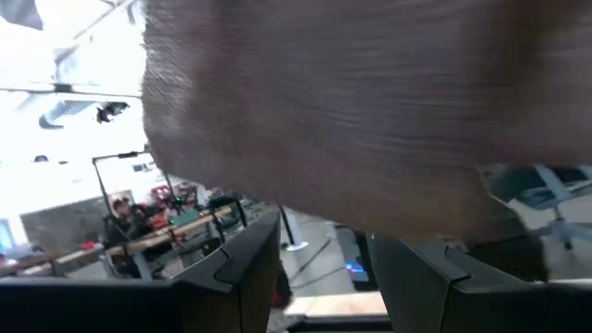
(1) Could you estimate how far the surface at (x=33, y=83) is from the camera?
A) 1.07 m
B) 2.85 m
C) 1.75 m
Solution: B) 2.85 m
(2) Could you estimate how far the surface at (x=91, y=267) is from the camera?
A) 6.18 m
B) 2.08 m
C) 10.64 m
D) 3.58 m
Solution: D) 3.58 m
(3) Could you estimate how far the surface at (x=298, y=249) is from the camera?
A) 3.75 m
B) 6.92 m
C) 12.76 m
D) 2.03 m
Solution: A) 3.75 m
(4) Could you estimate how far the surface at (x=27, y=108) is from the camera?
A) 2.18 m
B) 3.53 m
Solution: B) 3.53 m
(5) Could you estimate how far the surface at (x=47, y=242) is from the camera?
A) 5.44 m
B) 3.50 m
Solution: B) 3.50 m
